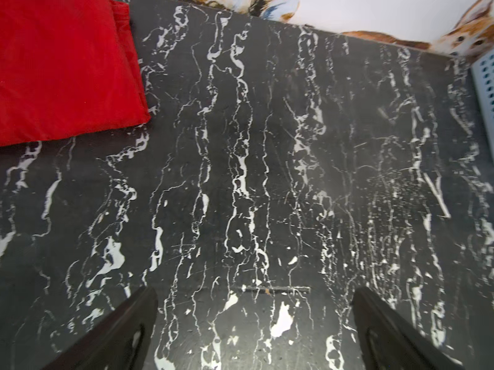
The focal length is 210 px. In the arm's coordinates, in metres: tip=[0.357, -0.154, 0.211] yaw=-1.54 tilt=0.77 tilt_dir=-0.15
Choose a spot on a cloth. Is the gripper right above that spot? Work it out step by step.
Cloth: pixel (53, 75)
Spot straight below the gripper: (231, 262)
Offset right in the picture: about -0.226 m
Offset up in the picture: about 0.210 m
Picture right, in the arm's axes = (cos(yaw), sin(yaw)) = (cos(-1.54), sin(-1.54)) = (0.031, -1.000)
Picture up, in the arm's axes = (-sin(yaw), cos(yaw)) = (1.000, 0.031)
Move = offset right * picture right + offset up * picture up = -0.226 * (0.031, -1.000) + 0.210 * (1.000, 0.031) = (0.203, 0.233) m
New position = tip + move = (0.357, -0.154) + (0.203, 0.233) = (0.560, 0.079) m
Length of the move = sqrt(0.203^2 + 0.233^2) = 0.309 m
Lined up (within 0.02 m)? 0.309 >= 0.02, so no
